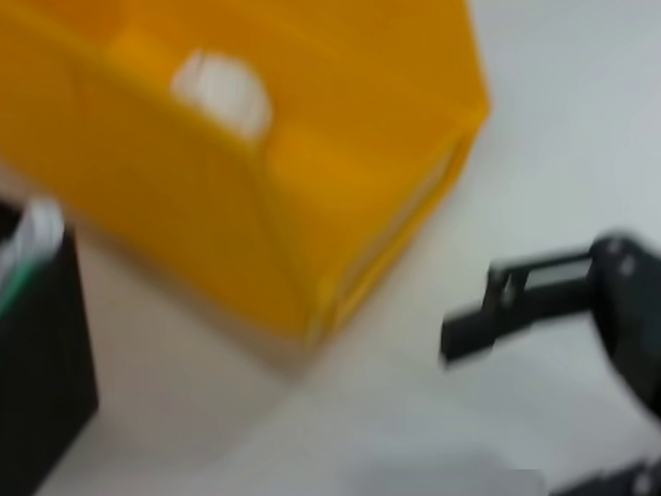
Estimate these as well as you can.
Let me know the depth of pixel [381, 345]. 406 mm
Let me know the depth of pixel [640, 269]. 276 mm
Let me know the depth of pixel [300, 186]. 455 mm
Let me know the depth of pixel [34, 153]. 411 mm
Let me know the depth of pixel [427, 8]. 396 mm
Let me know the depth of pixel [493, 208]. 467 mm
